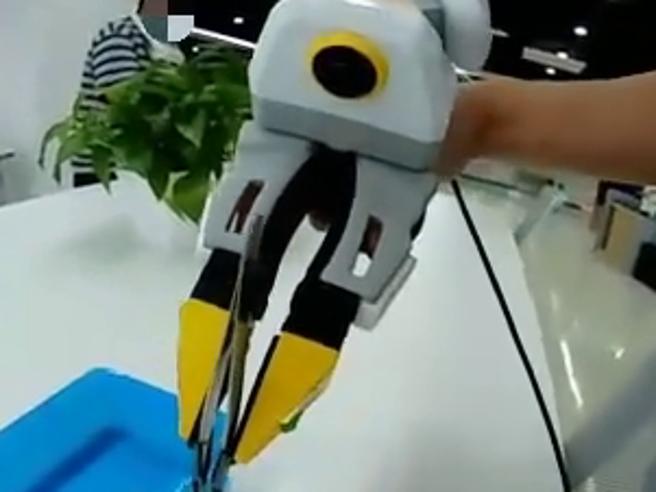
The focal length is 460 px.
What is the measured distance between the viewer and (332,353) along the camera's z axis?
0.482 feet

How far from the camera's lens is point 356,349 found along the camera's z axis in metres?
0.48

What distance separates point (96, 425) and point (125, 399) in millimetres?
31

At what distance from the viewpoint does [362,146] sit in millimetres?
181

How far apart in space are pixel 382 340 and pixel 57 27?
3299 mm

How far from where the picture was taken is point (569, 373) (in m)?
2.23

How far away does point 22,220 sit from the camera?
2.737ft

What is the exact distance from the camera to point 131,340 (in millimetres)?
430

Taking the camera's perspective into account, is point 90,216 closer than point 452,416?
No

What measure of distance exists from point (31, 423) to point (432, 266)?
0.70 meters

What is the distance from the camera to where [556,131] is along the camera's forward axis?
0.841 ft

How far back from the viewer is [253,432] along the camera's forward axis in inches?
5.37

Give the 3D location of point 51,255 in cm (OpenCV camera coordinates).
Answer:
(-43.7, -0.1, 64.1)

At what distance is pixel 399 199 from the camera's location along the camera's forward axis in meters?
0.18

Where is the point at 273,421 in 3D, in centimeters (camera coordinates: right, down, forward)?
(-1.7, 5.5, 13.8)

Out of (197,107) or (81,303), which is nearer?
(81,303)

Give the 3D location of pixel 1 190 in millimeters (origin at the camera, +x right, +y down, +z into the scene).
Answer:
(-2028, -460, 2387)

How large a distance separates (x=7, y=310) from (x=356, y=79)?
0.51m

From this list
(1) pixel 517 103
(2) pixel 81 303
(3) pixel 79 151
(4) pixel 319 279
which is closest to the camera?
(4) pixel 319 279

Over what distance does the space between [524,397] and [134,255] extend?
0.58m

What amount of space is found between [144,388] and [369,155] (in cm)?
21.2

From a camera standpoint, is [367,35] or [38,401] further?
[38,401]

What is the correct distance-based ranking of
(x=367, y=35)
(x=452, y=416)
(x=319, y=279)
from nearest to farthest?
1. (x=367, y=35)
2. (x=319, y=279)
3. (x=452, y=416)
